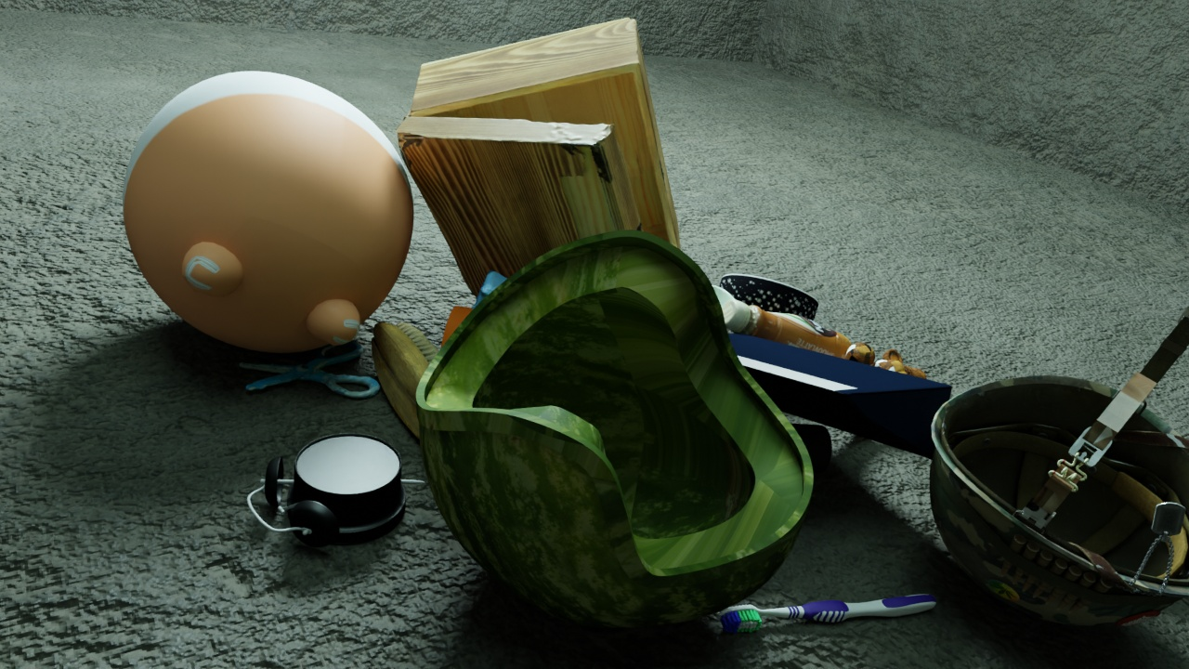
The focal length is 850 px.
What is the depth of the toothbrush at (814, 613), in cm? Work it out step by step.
Opposite edges: (718, 620), (933, 607)
Actual size parallel to the image plane ≈ 16.1 cm
Size in the image = √((933 − 718)² + (620 − 607)²) = 215 px
Depth = focal length × actual size ÷ size in the image = 850 × 16.1 ÷ 215 = 63.7 cm
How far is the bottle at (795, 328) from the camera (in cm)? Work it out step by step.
Opposite edges: (724, 309), (850, 341)
Actual size parallel to the image plane ≈ 14.5 cm
Size in the image = √((850 − 724)² + (341 − 309)²) = 130 px
Depth = focal length × actual size ÷ size in the image = 850 × 14.5 ÷ 130 = 94.8 cm
